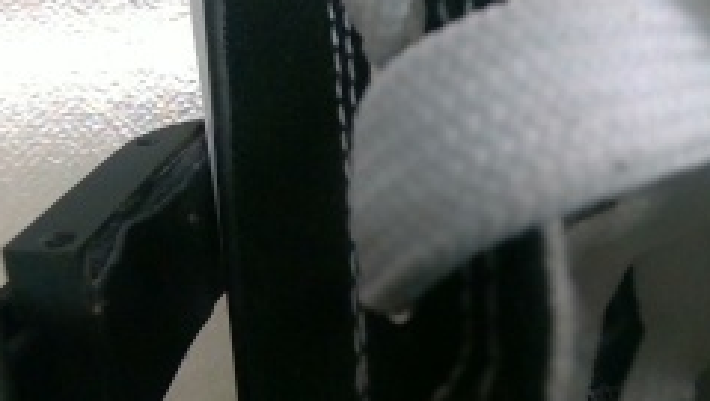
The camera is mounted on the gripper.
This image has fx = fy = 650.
(1) What's the camera depth reading for the spot at pixel <135, 105>?
Solution: 30.0 cm
(2) Distance of the spot at pixel <268, 292> from the lens?
Solution: 9.0 cm
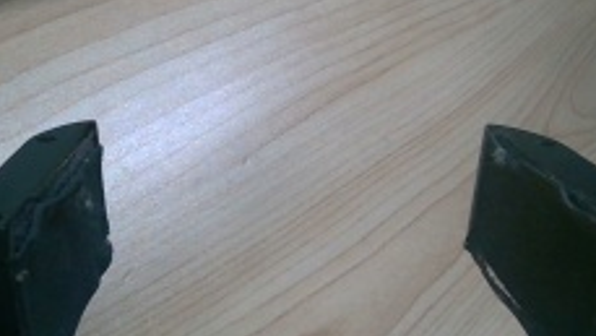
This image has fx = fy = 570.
(3) What's the camera depth reading for the spot at pixel <511, 37>?
Solution: 26.3 cm
(4) Distance of the spot at pixel <136, 69> from the lens?
Solution: 16.6 cm
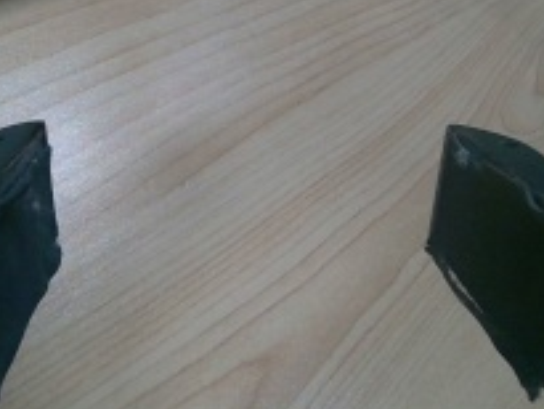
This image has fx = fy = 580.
(5) What's the camera depth reading for the spot at pixel <455, 49>?
Solution: 27.6 cm
(6) Distance of the spot at pixel <468, 123> from the lens?
Solution: 25.7 cm
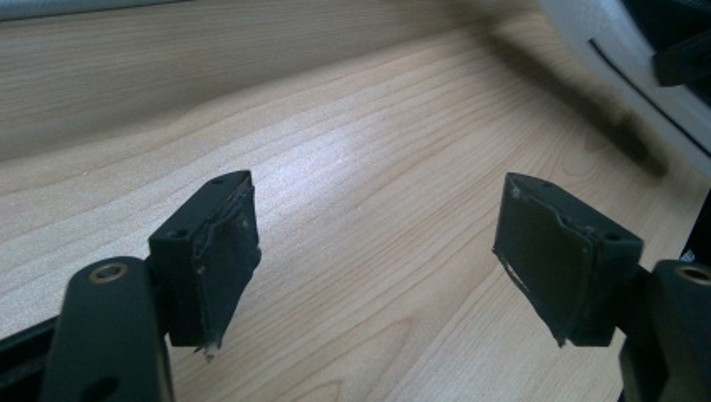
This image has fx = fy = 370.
(7) What's the camera depth reading for the spot at pixel <515, 77>?
Solution: 27.7 cm
(8) Distance of the spot at pixel <468, 205> from the lens?
Solution: 19.9 cm
